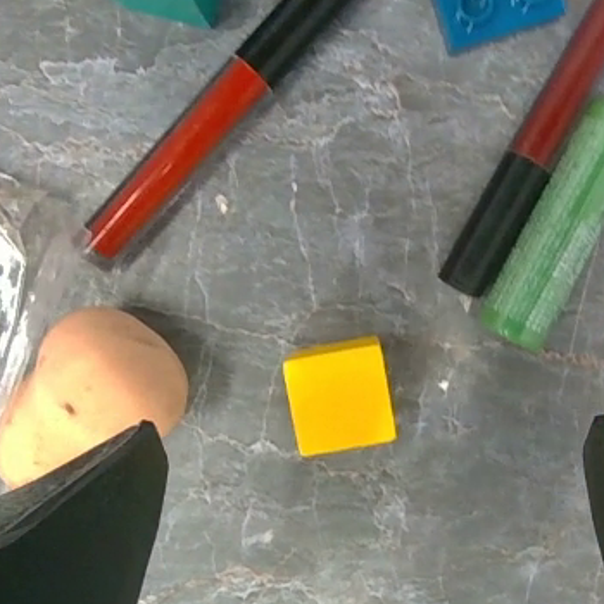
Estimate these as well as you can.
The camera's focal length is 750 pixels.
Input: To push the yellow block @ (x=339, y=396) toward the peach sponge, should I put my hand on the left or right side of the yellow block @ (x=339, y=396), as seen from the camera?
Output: right
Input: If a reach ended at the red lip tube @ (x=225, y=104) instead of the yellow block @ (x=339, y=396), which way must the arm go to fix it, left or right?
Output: right
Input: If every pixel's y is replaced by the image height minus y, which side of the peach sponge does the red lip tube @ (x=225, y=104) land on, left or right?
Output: right
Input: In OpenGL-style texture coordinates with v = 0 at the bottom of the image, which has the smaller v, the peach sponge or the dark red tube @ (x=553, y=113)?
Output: the peach sponge
